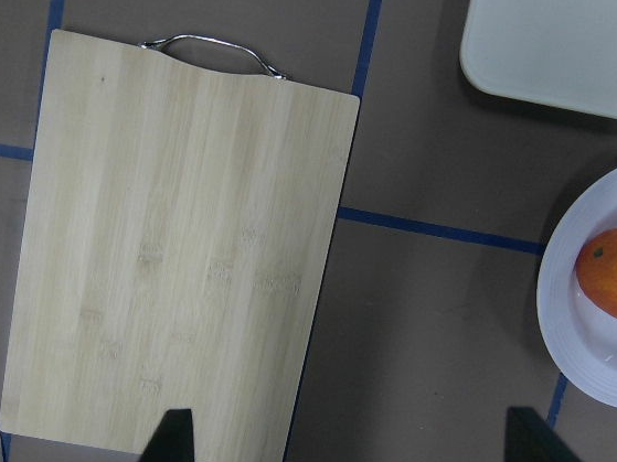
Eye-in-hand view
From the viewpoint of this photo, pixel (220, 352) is 43.2 centimetres away.
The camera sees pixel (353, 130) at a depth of 41.9 centimetres.
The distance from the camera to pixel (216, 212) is 41.4 centimetres.
